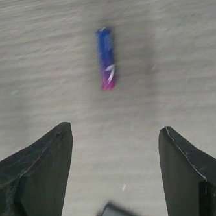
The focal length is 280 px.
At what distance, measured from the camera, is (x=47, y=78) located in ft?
0.748

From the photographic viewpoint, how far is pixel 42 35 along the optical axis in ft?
0.719

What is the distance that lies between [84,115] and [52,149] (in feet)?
0.396

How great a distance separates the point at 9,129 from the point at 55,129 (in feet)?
0.428

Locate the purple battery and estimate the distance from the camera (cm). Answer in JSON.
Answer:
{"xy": [106, 66], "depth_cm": 20.6}

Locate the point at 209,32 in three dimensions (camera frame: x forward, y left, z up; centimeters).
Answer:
(18.9, -7.0, 5.2)

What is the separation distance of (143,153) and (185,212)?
0.449 ft

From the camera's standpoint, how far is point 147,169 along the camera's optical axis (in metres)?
0.229

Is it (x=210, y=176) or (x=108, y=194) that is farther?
(x=108, y=194)

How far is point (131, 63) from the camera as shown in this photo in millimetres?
208

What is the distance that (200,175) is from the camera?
0.081 meters

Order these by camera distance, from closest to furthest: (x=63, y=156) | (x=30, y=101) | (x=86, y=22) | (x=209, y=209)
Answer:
(x=209, y=209), (x=63, y=156), (x=86, y=22), (x=30, y=101)

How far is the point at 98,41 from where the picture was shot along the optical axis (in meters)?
0.209

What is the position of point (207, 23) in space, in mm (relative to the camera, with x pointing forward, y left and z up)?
(188, -68, 58)

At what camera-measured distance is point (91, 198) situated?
0.820 feet

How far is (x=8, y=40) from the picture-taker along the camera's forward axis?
0.227 m

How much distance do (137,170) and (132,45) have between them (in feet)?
0.333

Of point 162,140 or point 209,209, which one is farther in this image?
point 162,140
